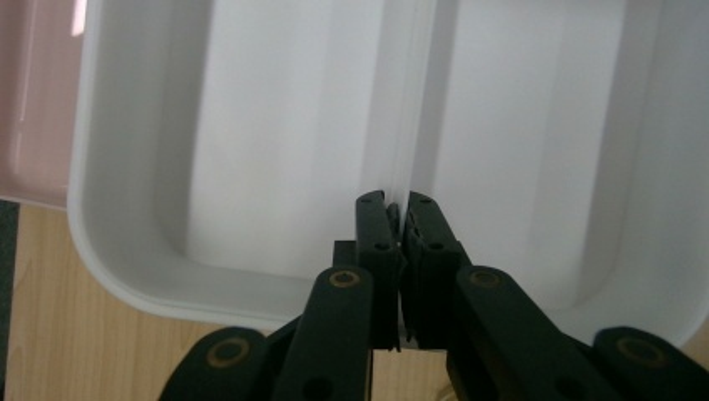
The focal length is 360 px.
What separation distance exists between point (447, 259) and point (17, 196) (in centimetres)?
27.9

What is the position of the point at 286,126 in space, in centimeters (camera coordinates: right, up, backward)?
(-3.2, 3.5, -16.8)

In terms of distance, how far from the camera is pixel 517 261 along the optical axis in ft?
0.559

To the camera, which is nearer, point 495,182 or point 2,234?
point 495,182

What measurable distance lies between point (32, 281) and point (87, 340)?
0.257 feet

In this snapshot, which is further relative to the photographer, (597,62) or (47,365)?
(47,365)

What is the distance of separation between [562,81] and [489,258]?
0.295 ft

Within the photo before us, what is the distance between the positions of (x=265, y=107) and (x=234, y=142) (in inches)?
0.84

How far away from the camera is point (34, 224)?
1.106ft

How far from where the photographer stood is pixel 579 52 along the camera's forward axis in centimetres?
16.8

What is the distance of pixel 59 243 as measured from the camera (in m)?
0.333

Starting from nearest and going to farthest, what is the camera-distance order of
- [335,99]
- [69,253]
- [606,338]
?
[606,338] → [335,99] → [69,253]

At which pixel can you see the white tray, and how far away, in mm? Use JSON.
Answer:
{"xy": [251, 126], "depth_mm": 168}

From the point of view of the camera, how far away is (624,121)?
168mm

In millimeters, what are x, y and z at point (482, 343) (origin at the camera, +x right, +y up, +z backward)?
(21, -24, -61)

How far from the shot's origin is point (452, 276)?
79 millimetres

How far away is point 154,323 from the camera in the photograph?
1.047ft

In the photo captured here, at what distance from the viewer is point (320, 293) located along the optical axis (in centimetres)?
7.0
